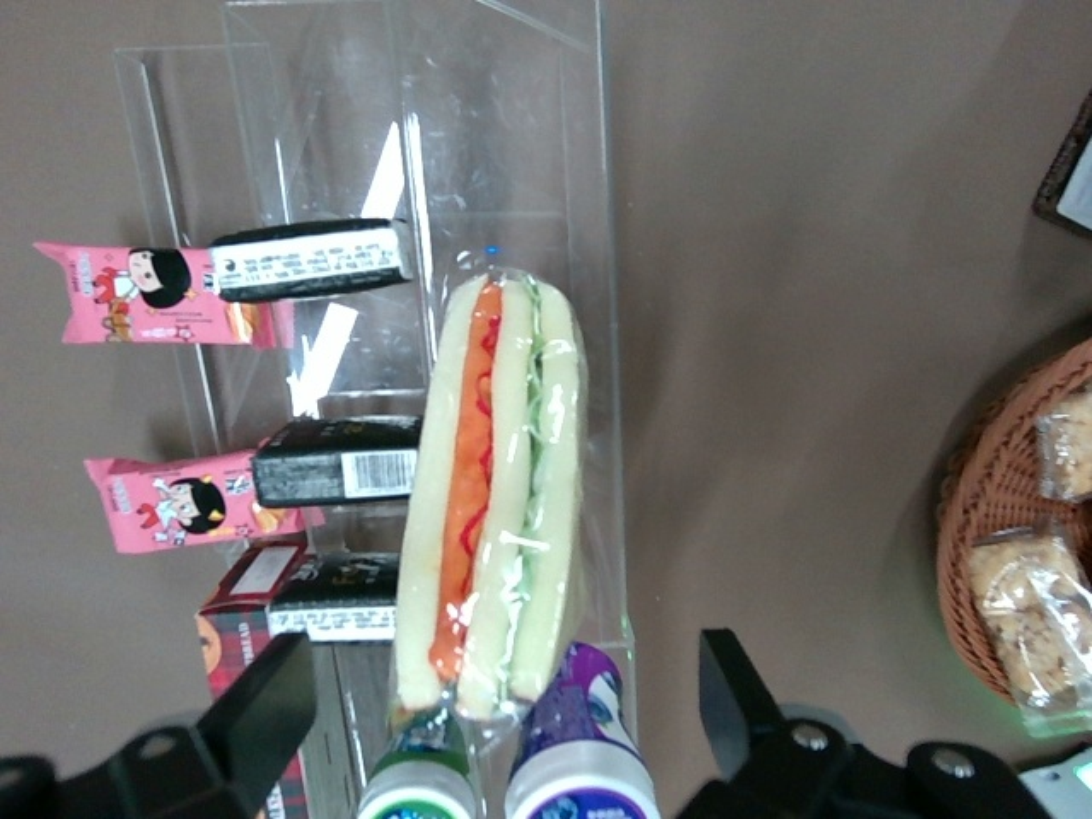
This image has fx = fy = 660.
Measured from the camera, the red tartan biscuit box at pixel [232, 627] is 13.1in away.
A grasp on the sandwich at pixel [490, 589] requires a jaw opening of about 2.1in.
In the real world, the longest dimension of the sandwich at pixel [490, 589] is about 6.0in.
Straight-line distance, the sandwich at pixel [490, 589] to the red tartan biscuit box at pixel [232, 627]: 8.3in.
